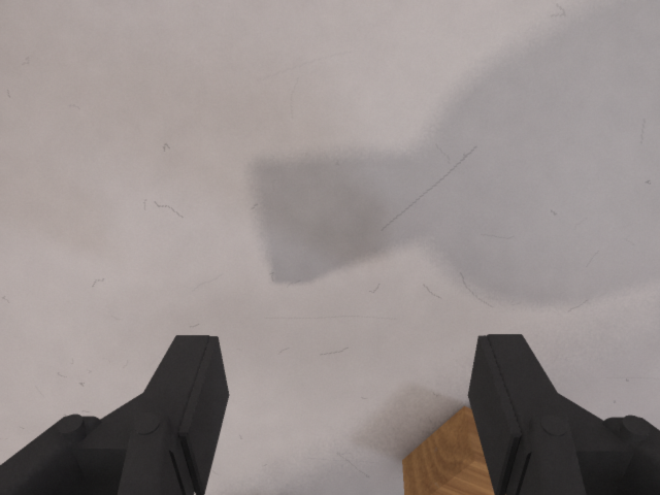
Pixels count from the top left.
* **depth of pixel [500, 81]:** 12 cm
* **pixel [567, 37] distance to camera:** 11 cm
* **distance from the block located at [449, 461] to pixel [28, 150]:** 16 cm
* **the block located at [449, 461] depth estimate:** 17 cm
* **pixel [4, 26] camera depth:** 12 cm
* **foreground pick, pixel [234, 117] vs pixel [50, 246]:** Pixel [234, 117]
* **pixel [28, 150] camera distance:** 13 cm
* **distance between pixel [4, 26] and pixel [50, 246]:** 6 cm
